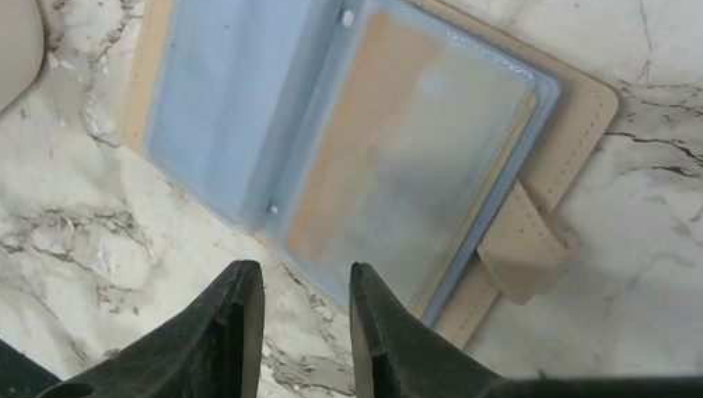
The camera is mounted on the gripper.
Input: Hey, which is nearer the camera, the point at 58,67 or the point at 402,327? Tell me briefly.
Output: The point at 402,327 is the nearer one.
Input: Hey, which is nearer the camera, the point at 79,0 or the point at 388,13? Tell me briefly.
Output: The point at 388,13 is the nearer one.
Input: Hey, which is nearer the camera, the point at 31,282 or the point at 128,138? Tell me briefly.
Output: The point at 128,138 is the nearer one.
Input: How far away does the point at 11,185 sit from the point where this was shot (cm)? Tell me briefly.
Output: That's 30.6 centimeters.
